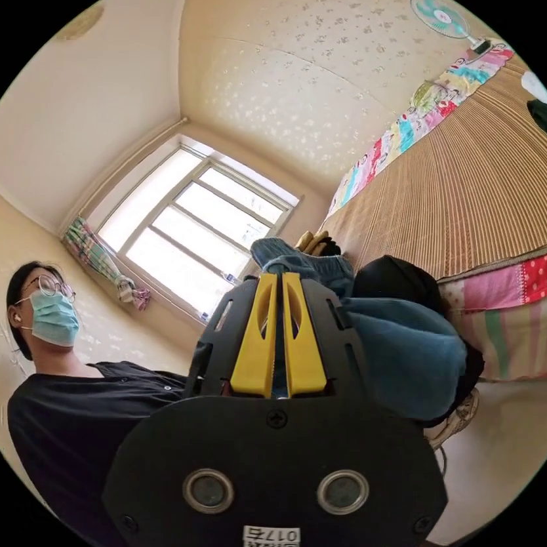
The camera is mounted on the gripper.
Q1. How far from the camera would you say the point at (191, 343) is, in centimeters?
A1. approximately 160.0cm

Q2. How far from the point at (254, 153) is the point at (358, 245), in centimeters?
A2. approximately 222.4cm

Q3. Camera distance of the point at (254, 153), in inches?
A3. approximately 87.9in

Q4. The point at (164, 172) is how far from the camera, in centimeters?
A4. approximately 214.7cm

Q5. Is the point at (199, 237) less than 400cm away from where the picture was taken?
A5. yep

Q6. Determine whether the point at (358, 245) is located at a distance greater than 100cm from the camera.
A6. nope

